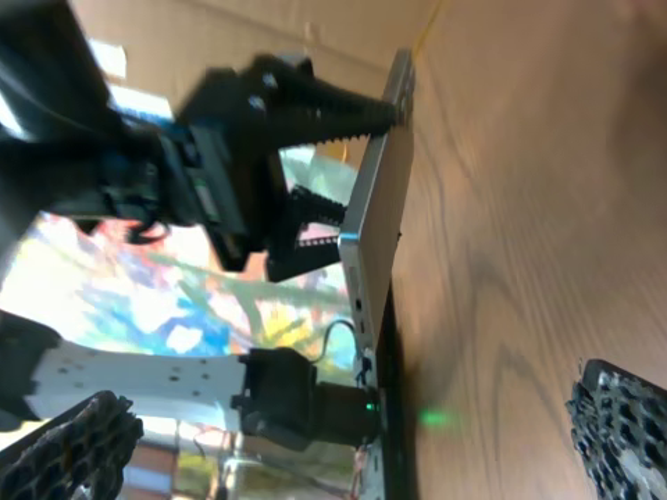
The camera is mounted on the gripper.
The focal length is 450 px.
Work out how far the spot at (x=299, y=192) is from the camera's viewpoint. Approximately 28.6 cm.
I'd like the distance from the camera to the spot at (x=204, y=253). Its depth is about 113.2 cm.
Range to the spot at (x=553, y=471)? It's roughly 27.1 cm from the lens.
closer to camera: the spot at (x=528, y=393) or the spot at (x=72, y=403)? Going with the spot at (x=528, y=393).
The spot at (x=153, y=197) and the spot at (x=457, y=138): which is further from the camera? the spot at (x=457, y=138)
